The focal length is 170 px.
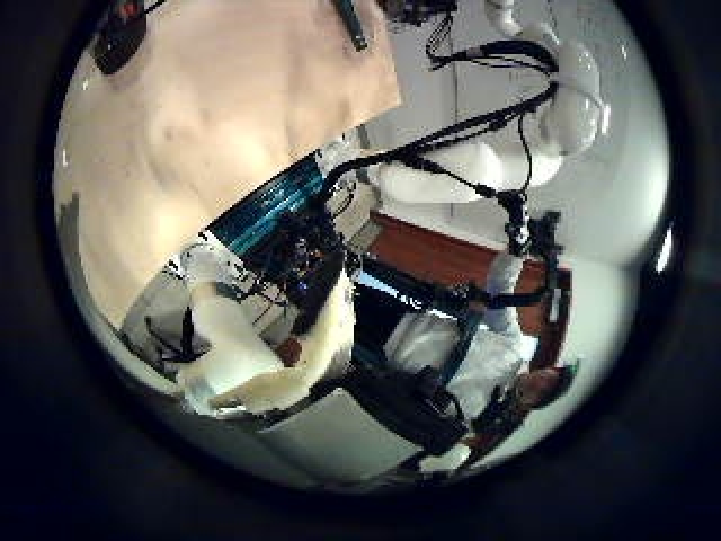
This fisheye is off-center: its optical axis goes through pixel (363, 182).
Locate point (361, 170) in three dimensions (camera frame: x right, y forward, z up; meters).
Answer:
(-0.004, 0.427, 0.032)

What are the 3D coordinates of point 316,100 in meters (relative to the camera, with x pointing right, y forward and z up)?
(-0.116, 0.392, 0.205)

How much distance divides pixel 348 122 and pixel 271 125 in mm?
229

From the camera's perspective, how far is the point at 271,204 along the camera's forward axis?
41.2cm

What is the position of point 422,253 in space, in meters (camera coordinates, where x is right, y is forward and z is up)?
(0.543, 1.447, -0.649)

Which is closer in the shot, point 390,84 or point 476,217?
point 390,84

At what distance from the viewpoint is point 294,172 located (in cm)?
44.0

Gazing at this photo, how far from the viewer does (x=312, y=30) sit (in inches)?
12.68

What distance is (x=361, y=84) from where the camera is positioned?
0.49m

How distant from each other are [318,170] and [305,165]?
1.93 inches

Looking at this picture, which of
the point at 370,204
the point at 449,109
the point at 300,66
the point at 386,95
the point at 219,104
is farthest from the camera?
the point at 370,204

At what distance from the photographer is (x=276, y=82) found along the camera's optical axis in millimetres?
305

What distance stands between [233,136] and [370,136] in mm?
1310

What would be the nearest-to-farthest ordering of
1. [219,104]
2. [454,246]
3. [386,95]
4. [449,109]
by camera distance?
[219,104] → [386,95] → [449,109] → [454,246]

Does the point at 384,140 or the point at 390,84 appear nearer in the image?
the point at 390,84

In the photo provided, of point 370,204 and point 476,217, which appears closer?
point 476,217

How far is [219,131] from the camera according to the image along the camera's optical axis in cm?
24.6

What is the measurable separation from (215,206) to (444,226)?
167.7 cm

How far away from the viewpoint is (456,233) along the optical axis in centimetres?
140.5

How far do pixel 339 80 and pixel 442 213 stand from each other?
4.665 ft

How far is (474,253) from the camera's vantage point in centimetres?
122.8

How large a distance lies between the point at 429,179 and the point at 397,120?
3.666ft

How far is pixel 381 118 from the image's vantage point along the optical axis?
131.9cm
